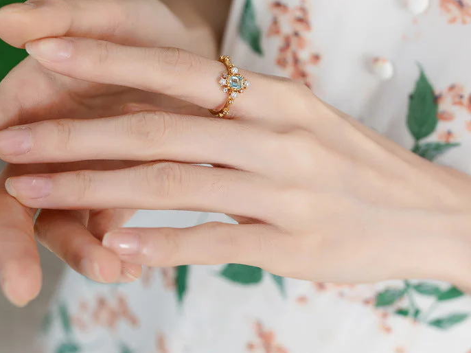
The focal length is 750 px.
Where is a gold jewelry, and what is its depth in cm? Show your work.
Pixel: (230, 86)
Endpoints: (224, 117), (230, 58)
Size in pixels = √((230 - 224)² + (117 - 58)²) = 59 px
True size ≈ 1.8 cm
Depth = focal length × true size / size in pixels = 750 × 1.8 / 59 = 22.9 cm
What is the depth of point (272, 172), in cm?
22.6
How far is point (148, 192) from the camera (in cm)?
21.3
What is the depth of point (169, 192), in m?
0.214
